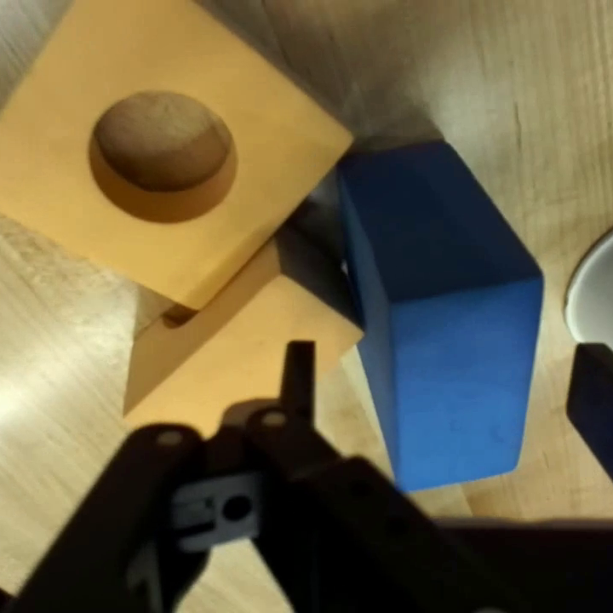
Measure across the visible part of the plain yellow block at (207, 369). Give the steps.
Actual size ≈ 8.6 cm
Edge pixels: (131, 424), (342, 273)
Size in the image = √((342 - 131)² + (424 - 273)²) = 259 px
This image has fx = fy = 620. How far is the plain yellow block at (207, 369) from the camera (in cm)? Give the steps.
Distance = focal length × actual size / size in the image = 620 × 8.6 / 259 = 20.6 cm
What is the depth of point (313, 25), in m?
0.17
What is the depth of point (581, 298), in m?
0.25
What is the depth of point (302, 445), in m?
0.11
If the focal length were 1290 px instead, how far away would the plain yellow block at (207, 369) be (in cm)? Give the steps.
Distance = focal length × actual size / size in the image = 1290 × 8.6 / 259 = 42.8 cm
